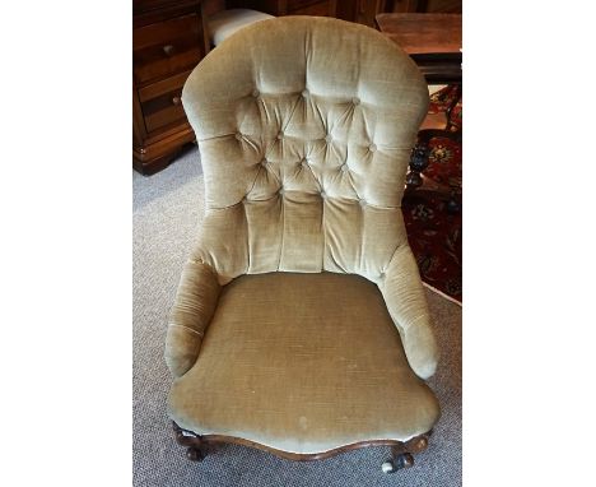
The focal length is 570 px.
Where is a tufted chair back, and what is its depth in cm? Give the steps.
Pixel: (305, 147)
Opposite edges: (289, 269), (320, 19)
Span in the image = sqrt((320 - 289)^2 + (269 - 19)^2) = 252 px
Physical span ≈ 58.4 cm
Depth = focal length * physical span / span in the image = 570 * 58.4 / 252 = 132.1 cm
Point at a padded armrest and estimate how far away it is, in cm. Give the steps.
Pixel: (410, 311)
Opposite edges: (397, 249), (425, 379)
Span in the image = sqrt((425 - 397)^2 + (379 - 249)^2) = 133 px
Physical span ≈ 29.6 cm
Depth = focal length * physical span / span in the image = 570 * 29.6 / 133 = 126.9 cm
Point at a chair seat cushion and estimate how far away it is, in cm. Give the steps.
Pixel: (302, 367)
Opposite edges: (180, 377), (432, 393)
Span in the image = sqrt((432 - 180)^2 + (393 - 377)^2) = 253 px
Physical span ≈ 53.0 cm
Depth = focal length * physical span / span in the image = 570 * 53.0 / 253 = 119.4 cm
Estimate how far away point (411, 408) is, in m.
1.148
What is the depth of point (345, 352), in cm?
122.4
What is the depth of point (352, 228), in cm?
138.4
